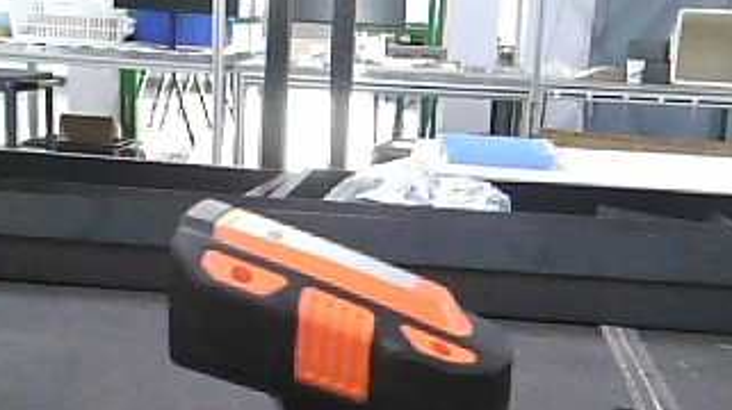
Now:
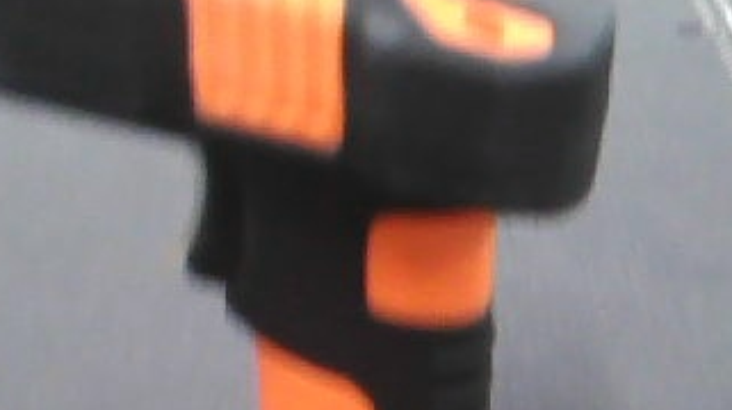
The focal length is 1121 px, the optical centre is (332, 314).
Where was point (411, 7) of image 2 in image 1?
[405, 337]
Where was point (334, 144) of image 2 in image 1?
[362, 398]
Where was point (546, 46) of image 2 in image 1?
[471, 362]
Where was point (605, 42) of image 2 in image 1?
[508, 358]
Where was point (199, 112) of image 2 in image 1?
[296, 378]
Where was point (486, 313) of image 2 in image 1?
out of view
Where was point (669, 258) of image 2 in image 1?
out of view
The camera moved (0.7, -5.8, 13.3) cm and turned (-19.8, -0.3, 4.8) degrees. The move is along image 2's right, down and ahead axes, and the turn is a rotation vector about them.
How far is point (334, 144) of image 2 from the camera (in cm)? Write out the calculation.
Match in image 1: (362, 398)
Lens distortion: small
Corrected for the turn = (362, 398) rotated by (19.8, 0.3, -4.8) degrees = (359, 0)
Shift in y = 0 − 144 = -144 px
Pixels from centre = 0 − 314 = -314 px
Depth = (focal length × move down − pixels from centre × move ahead) ÷ shift = (1121 × (-5.8) − (-314) × 13.3) ÷ (-144) = (-6501.8 − (-4176.2)) ÷ (-144) = -2325.6 ÷ (-144) = 16.1 cm
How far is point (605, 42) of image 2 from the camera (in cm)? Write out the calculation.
Match in image 1: (508, 358)
Lens distortion: small
Corrected for the turn = (508, 358) rotated by (19.8, 0.3, -4.8) degrees = (509, -57)
Shift in y = -57 − 42 = -99 px
Pixels from centre = -57 − 314 = -371 px
Depth = (focal length × move down − pixels from centre × move ahead) ÷ shift = (1121 × (-5.8) − (-371) × 13.3) ÷ (-99) = (-6501.8 − (-4934.3)) ÷ (-99) = -1567.5 ÷ (-99) = 15.8 cm
